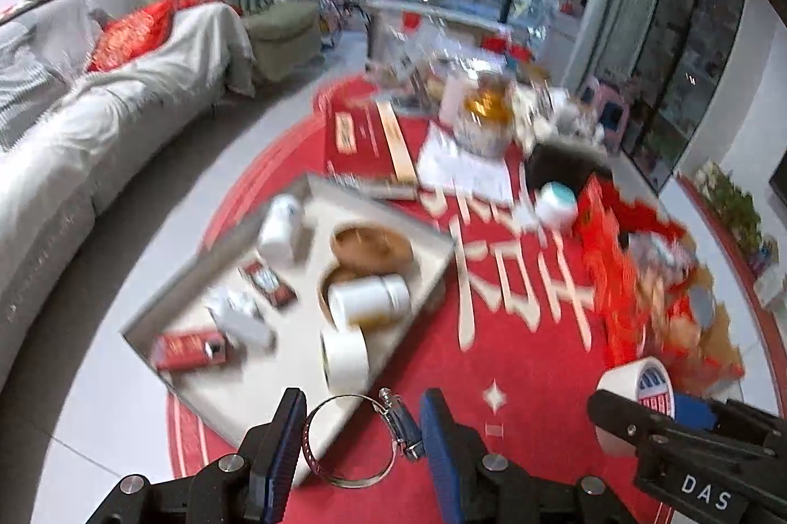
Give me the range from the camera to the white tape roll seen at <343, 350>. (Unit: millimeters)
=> About 252 millimeters from the camera.
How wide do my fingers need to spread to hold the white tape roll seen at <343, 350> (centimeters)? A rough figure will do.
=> It's about 3 centimeters across.
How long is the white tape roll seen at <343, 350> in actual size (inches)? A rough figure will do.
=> close to 2 inches
